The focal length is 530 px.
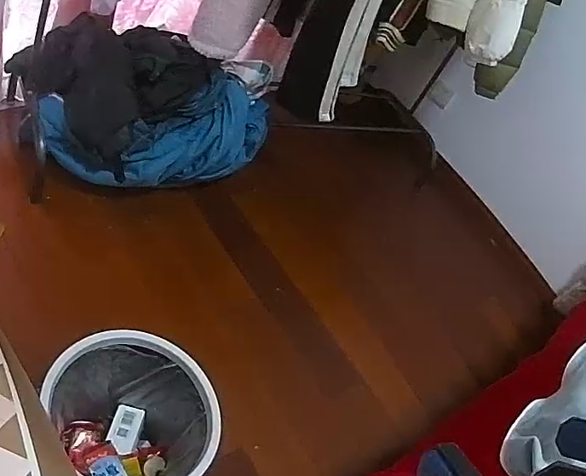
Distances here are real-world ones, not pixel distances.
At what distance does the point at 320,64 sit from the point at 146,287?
0.665 m

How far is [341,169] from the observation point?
1.721 metres

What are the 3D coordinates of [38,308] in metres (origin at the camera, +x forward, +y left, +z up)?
(0.939, 0.501, -0.135)

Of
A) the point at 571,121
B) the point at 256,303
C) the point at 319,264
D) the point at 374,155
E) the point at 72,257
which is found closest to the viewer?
the point at 72,257

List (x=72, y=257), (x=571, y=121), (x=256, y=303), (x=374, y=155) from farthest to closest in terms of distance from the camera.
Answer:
1. (x=374, y=155)
2. (x=571, y=121)
3. (x=256, y=303)
4. (x=72, y=257)

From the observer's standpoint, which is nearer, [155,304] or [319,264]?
[155,304]

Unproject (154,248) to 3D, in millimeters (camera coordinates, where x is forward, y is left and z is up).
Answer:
(1168, 316, -22)

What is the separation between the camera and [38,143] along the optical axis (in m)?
1.027

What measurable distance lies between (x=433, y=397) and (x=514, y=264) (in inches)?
32.04

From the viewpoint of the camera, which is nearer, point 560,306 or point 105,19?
point 105,19

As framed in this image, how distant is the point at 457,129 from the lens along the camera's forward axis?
1896mm

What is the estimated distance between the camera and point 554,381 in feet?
2.901

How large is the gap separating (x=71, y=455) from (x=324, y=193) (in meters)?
1.092

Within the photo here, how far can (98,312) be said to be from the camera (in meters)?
0.996

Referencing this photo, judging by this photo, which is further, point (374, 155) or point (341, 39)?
point (374, 155)

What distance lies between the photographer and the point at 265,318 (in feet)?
3.858

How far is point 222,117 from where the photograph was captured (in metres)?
1.231

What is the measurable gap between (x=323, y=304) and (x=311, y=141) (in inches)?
26.62

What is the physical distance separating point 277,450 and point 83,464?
0.410 meters

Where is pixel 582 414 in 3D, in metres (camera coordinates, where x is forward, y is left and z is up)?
(0.567, -0.381, -0.208)

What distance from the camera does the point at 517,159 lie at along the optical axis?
1.768 metres

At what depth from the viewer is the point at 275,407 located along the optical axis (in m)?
1.038

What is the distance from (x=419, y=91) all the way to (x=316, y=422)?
134.9 centimetres
